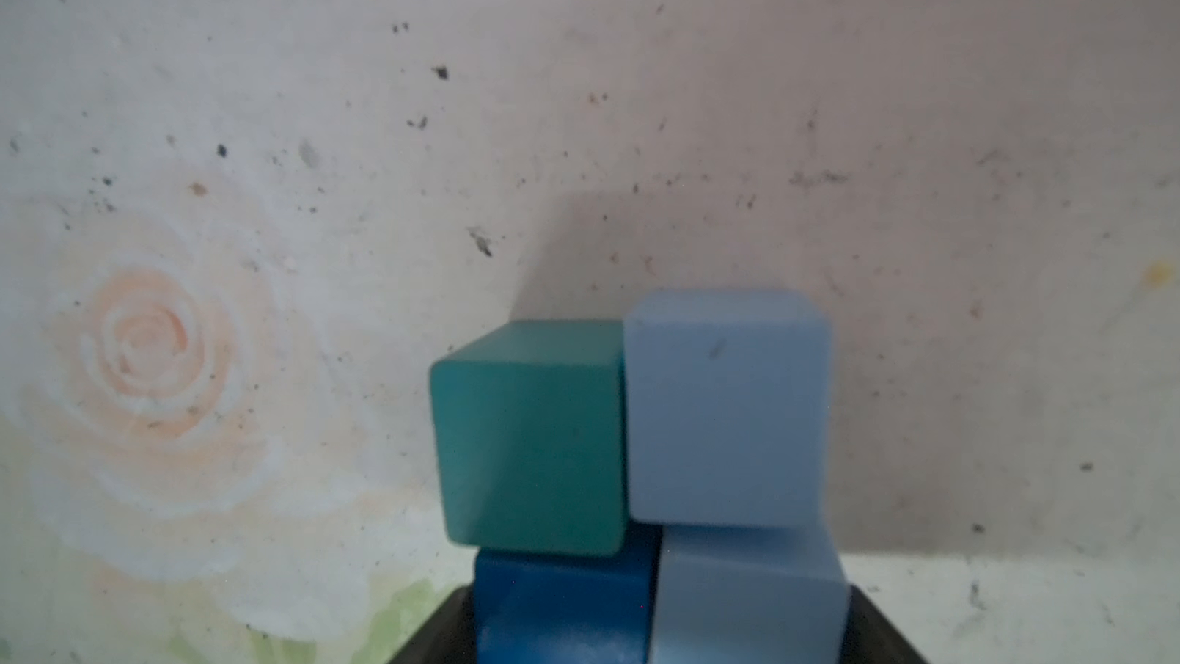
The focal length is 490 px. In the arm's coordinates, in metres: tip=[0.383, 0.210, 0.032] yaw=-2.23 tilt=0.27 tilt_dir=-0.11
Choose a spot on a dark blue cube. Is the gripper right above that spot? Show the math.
Dark blue cube: at (562, 616)
Spot straight below the gripper: (649, 612)
Error right in the image ≈ -0.013 m
Error up in the image ≈ 0.007 m
Image right, in the arm's axes = (cos(yaw), sin(yaw)) = (cos(-2.23), sin(-2.23)) = (-0.612, -0.790)
Image up, in the arm's axes = (-sin(yaw), cos(yaw)) = (0.790, -0.612)
Move = error right * image right + error up * image up = -0.013 * (-0.612, -0.790) + 0.007 * (0.790, -0.612) = (0.013, 0.006) m
Goal = tip + move = (0.383, 0.210) + (0.013, 0.006) = (0.396, 0.216) m
Distance to move = sqrt(0.013^2 + 0.006^2) = 0.014 m
Lined up (within 0.02 m)? 0.014 < 0.02, so yes
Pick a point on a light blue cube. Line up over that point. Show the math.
Light blue cube: at (724, 351)
Spot straight below the gripper: (649, 612)
Error right in the image ≈ 0.012 m
Error up in the image ≈ 0.051 m
Image right, in the arm's axes = (cos(yaw), sin(yaw)) = (cos(-2.23), sin(-2.23)) = (-0.612, -0.790)
Image up, in the arm's axes = (-sin(yaw), cos(yaw)) = (0.790, -0.612)
Move = error right * image right + error up * image up = 0.012 * (-0.612, -0.790) + 0.051 * (0.790, -0.612) = (0.033, -0.041) m
Goal = tip + move = (0.383, 0.210) + (0.033, -0.041) = (0.416, 0.169) m
Distance to move = sqrt(0.033^2 + (-0.041)^2) = 0.053 m
Already lined up (within 0.02 m)? 0.053 >= 0.02, so no
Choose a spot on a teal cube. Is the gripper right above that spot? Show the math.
Teal cube: at (529, 390)
Spot straight below the gripper: (649, 612)
Error right in the image ≈ -0.017 m
Error up in the image ≈ 0.045 m
Image right, in the arm's axes = (cos(yaw), sin(yaw)) = (cos(-2.23), sin(-2.23)) = (-0.612, -0.790)
Image up, in the arm's axes = (-sin(yaw), cos(yaw)) = (0.790, -0.612)
Move = error right * image right + error up * image up = -0.017 * (-0.612, -0.790) + 0.045 * (0.790, -0.612) = (0.046, -0.014) m
Goal = tip + move = (0.383, 0.210) + (0.046, -0.014) = (0.429, 0.196) m
Distance to move = sqrt(0.046^2 + (-0.014)^2) = 0.048 m
Lined up (within 0.02 m)? 0.048 >= 0.02, so no
